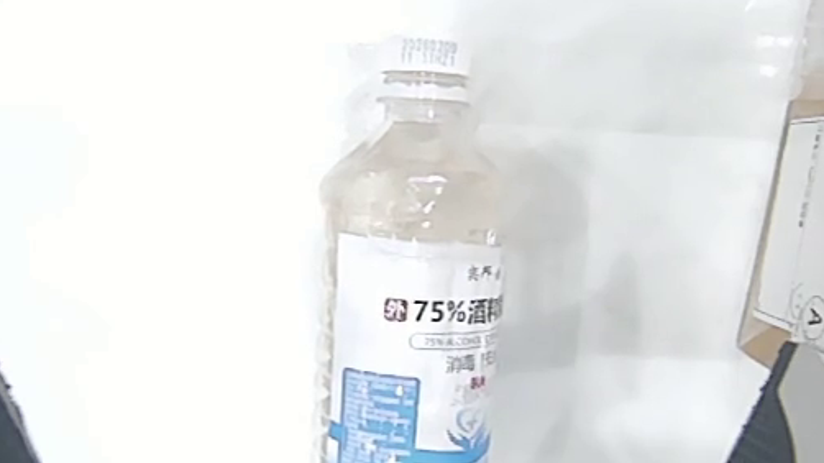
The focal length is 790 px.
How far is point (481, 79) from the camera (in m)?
0.29
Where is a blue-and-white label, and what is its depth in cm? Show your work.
Pixel: (414, 320)
Endpoints: (332, 369), (489, 379)
Apparent size = sqrt((489 - 332)^2 + (379 - 369)^2) = 157 px
Actual size: about 5.2 cm
Distance from the camera = focal length * actual size / apparent size = 790 * 5.2 / 157 = 26.2 cm
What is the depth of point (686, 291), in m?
0.31
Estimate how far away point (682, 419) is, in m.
0.33
